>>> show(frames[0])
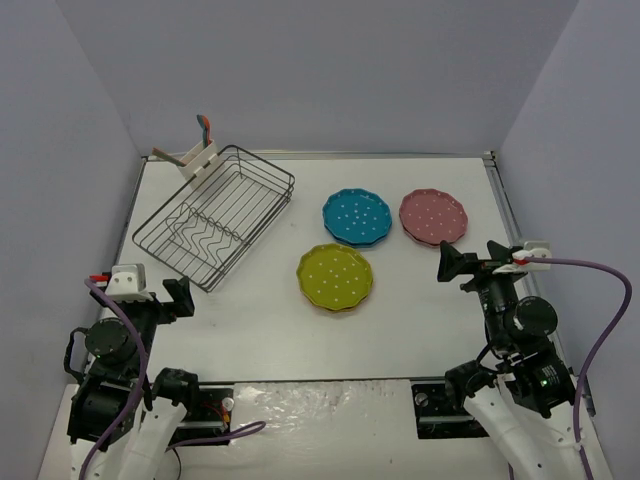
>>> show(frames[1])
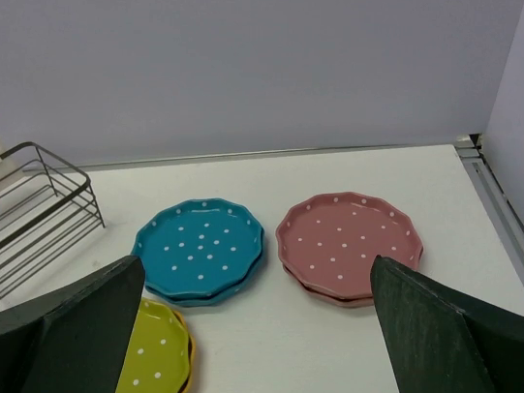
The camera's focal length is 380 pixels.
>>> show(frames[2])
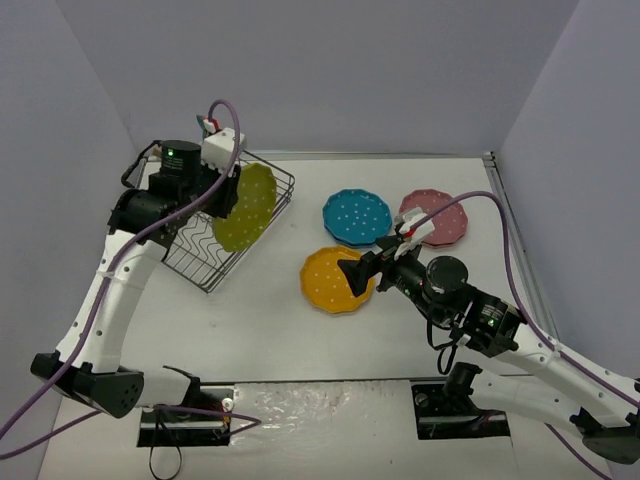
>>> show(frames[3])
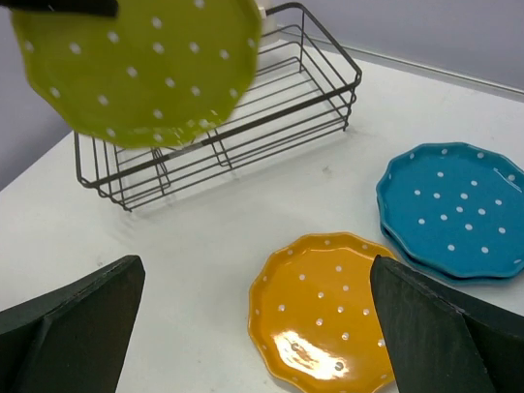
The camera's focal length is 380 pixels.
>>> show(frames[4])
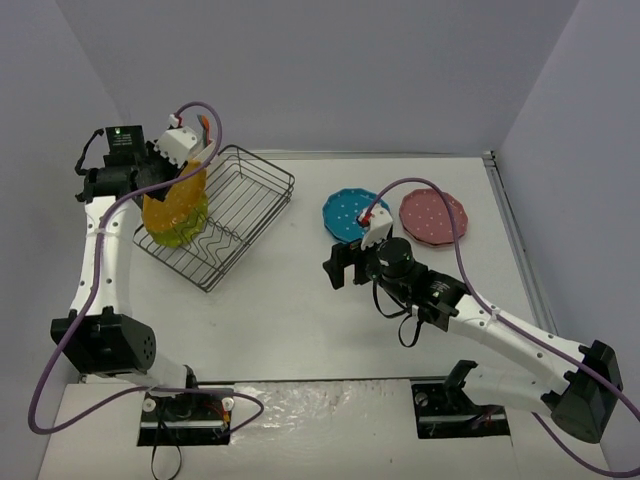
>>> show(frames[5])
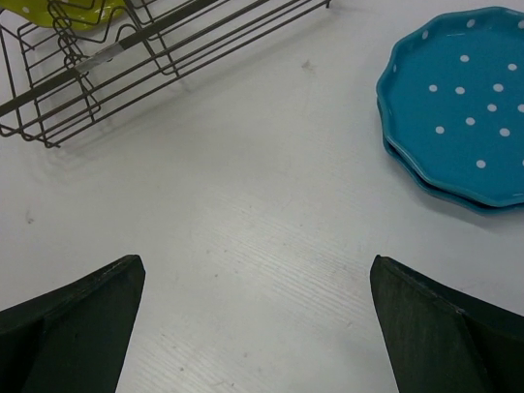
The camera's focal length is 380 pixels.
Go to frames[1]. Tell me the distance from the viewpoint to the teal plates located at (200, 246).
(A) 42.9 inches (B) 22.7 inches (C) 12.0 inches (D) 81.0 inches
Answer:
(B)
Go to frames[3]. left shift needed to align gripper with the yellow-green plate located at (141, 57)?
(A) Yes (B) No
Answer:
(A)
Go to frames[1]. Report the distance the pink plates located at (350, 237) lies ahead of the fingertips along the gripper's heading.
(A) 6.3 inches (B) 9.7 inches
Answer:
(B)
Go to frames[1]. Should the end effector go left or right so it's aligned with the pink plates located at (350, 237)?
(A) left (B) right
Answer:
(B)
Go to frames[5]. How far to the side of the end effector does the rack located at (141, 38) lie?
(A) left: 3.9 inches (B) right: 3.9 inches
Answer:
(A)
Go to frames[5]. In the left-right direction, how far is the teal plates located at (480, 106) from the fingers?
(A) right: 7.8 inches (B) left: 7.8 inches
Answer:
(A)
